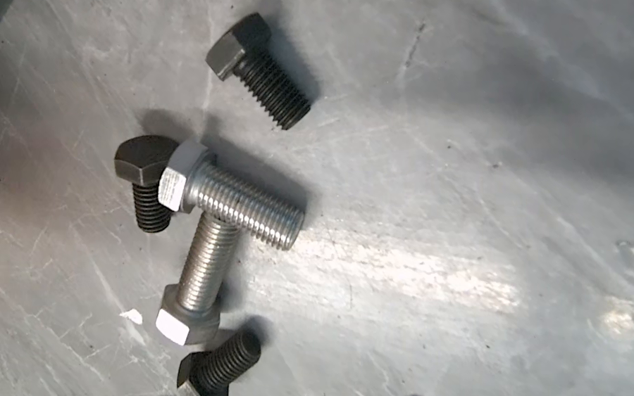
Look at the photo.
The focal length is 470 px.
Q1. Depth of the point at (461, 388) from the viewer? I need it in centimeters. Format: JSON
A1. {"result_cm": 17.3}

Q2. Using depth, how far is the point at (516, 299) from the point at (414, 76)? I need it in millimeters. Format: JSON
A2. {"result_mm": 72}

